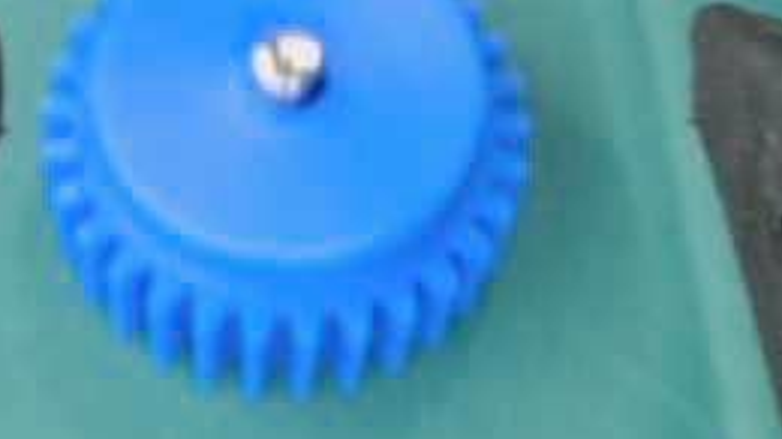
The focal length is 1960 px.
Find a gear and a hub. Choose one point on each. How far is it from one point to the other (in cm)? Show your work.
Gear: at (287, 187), depth ≈ 34.6 cm
Hub: at (287, 64), depth ≈ 35.4 cm
Gap across the image ≈ 2.1 cm
Depth gap = 35.4 - 34.6 = 0.8 cm
Distance = √(gap across the image² + depth gap²) = √(2.1² + 0.8²) = 2.2 cm
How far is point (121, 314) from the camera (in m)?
0.358
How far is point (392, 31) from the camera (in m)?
0.366
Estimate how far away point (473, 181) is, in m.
0.360
